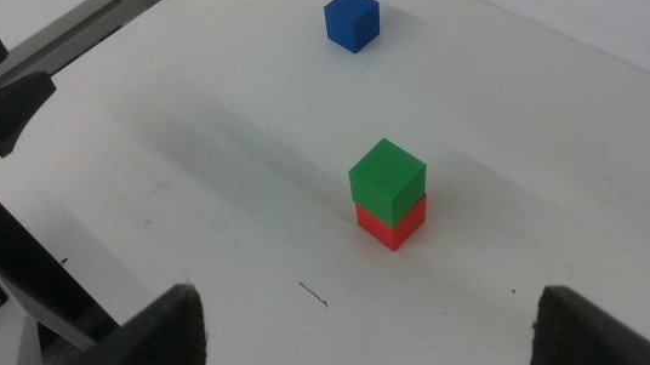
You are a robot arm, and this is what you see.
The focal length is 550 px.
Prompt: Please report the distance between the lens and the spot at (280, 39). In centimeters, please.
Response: 73.8

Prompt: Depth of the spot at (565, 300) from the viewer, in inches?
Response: 4.2

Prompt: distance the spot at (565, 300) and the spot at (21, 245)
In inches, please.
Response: 23.2

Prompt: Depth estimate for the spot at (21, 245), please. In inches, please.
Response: 22.5

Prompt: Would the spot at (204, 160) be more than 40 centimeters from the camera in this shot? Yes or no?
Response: Yes

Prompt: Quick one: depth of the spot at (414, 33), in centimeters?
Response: 71.8

